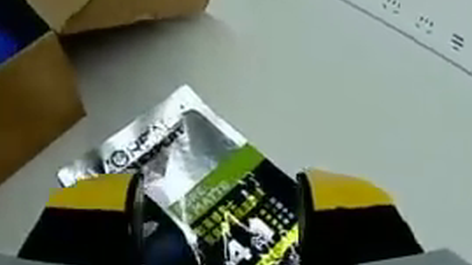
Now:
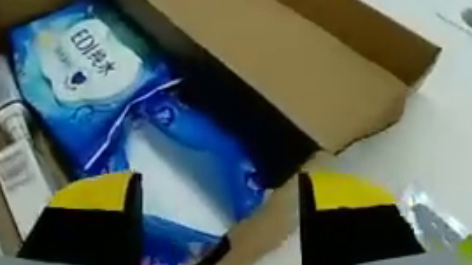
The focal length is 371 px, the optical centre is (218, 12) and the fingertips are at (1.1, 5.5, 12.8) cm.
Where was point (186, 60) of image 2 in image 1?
out of view
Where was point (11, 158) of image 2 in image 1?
out of view
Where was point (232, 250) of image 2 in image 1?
out of view
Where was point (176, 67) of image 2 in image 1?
out of view
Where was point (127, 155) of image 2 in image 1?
out of view
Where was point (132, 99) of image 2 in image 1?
out of view
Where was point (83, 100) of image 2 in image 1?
out of view
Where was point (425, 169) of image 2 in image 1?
[203, 78]
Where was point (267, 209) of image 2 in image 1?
[6, 74]
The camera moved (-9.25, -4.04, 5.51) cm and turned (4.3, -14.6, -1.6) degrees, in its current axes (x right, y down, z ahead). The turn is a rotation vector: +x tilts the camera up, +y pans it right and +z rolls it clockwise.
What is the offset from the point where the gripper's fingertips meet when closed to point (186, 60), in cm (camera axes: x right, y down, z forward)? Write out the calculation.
Match in image 1: out of view, so can't triangulate
Estimated depth ≈ 24.5 cm
Right of the camera = (x − centre x) × depth / focal length = (186 − 218) × 24.5 / 371 = -2.1 cm
Down from the camera = (y − centre y) × depth / focal length = (60 − 12) × 24.5 / 371 = 3.2 cm
Offset = (right, down, depth) − fingertips = (-2.1, 3.2, 24.5) − (1.1, 5.5, 12.8) = (-3.2, -2.3, 11.7) cm
Would the fingertips close on that exact spot? no
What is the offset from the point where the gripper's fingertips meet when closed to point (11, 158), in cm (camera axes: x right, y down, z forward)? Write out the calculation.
Match in image 1: out of view, so can't triangulate
Estimated depth ≈ 18.9 cm
Right of the camera ≈ -12.7 cm
Down from the camera ≈ 9.0 cm
Offset = (right, down, depth) − fingertips = (-12.7, 9.0, 18.9) − (1.1, 5.5, 12.8) = (-13.8, 3.5, 6.1) cm
Would the fingertips close on that exact spot? no
